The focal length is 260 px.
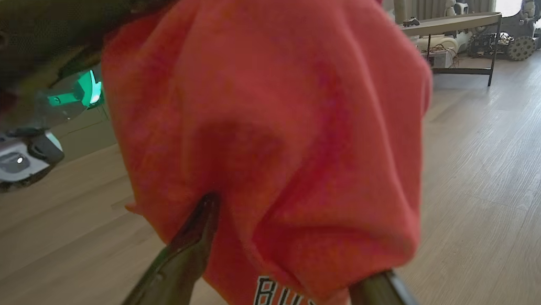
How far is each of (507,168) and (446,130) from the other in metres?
0.403

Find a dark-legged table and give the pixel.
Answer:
[452, 28]

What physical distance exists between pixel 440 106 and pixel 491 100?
0.295 meters

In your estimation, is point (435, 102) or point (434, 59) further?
point (434, 59)

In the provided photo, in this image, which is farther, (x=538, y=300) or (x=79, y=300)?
(x=79, y=300)

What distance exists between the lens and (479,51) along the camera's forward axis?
2.683m

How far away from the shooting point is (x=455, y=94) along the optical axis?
1817mm

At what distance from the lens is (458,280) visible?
24.04 inches

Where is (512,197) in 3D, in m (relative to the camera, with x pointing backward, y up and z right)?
(-0.829, -0.145, 0.780)

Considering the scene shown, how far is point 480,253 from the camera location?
66.7 cm

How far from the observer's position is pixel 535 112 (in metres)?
1.350

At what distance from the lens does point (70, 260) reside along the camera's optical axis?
101.4 centimetres

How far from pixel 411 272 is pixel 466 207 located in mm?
350

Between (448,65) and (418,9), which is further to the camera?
(418,9)

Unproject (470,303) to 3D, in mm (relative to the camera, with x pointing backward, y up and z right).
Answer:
(-558, -330, 439)

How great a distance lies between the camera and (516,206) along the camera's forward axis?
2.598 feet

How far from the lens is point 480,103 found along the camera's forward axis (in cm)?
157.8

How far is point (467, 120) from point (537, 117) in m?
0.304
